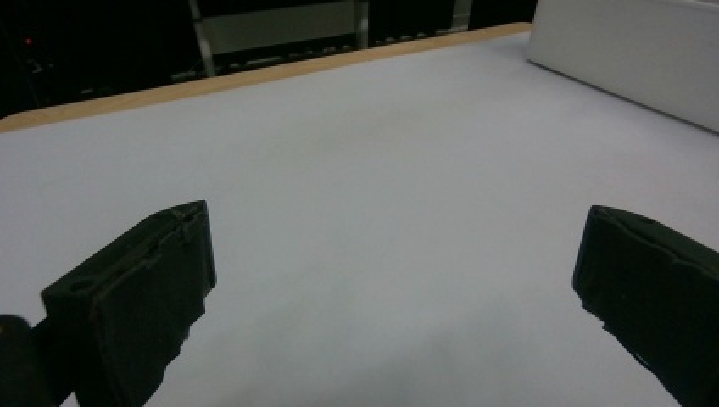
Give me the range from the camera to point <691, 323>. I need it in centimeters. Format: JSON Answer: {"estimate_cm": 6.2}
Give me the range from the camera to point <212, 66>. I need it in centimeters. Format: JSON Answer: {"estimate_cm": 160.4}
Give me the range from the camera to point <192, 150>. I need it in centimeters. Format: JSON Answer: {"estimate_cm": 30.2}
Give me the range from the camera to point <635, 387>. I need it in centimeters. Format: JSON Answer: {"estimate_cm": 15.8}
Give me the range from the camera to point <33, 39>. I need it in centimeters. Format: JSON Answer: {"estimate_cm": 152.8}
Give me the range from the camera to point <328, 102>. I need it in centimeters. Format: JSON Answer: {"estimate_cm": 37.0}
